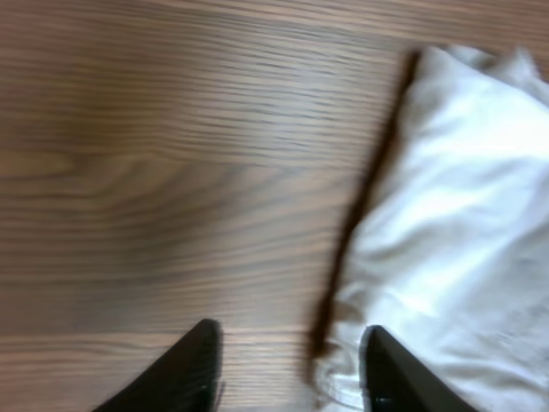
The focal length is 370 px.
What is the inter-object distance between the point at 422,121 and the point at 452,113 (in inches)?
0.70

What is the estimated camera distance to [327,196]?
0.855 ft

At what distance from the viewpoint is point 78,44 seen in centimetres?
21.7

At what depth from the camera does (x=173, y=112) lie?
23.3 centimetres

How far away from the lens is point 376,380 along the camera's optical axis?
80 mm

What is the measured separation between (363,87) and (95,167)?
0.587 feet

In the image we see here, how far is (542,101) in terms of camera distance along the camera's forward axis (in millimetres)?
230

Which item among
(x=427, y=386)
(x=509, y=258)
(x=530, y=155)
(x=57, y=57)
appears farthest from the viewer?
(x=509, y=258)

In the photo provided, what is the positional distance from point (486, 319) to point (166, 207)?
0.826 ft

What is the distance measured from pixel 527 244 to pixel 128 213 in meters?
0.284

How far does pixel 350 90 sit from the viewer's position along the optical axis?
0.800 feet

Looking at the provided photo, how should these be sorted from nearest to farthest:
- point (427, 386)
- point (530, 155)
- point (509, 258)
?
point (427, 386) → point (530, 155) → point (509, 258)

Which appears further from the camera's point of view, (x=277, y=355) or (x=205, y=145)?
(x=277, y=355)

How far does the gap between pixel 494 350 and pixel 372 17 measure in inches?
10.42

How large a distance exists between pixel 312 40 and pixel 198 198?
12.5 centimetres

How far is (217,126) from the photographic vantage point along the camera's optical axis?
0.239m

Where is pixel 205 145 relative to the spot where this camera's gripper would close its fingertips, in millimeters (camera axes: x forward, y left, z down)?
(146, 48, -72)

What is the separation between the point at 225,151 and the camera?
9.59 inches

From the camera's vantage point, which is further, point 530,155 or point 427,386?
point 530,155

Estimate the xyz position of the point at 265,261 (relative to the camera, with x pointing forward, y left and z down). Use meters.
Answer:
(0.267, 0.006, 0.040)

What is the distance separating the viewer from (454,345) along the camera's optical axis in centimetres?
27.7

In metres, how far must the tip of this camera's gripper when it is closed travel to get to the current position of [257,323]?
0.193

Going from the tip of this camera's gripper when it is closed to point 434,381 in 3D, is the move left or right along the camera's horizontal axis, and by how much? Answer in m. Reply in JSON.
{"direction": "right", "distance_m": 0.023}

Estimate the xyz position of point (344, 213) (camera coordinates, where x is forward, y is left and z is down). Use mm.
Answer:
(266, -51, 5)

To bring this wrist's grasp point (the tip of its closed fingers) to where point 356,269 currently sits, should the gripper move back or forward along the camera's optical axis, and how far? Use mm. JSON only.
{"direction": "forward", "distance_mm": 162}

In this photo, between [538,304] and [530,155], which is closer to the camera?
[530,155]

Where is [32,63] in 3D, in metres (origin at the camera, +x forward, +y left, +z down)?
(0.217, 0.137, -0.081)
